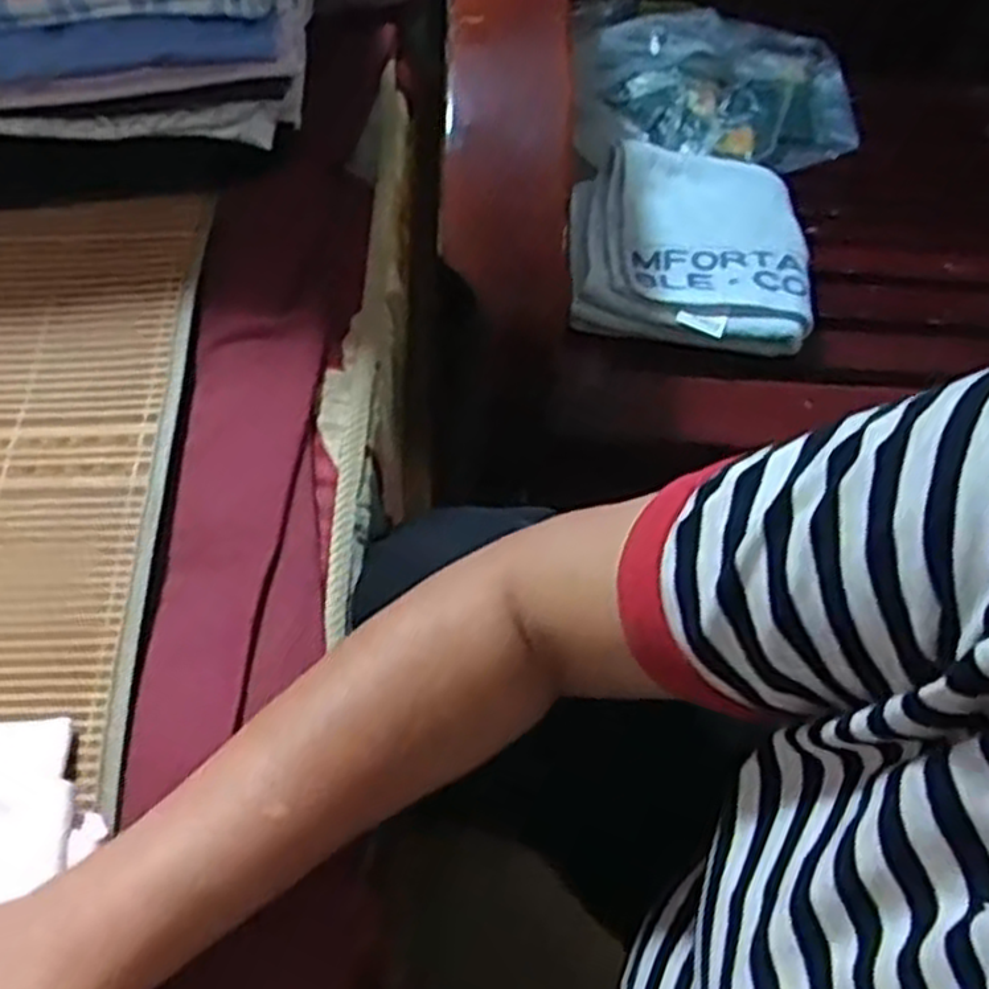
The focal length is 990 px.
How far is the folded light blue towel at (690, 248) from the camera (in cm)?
76.7
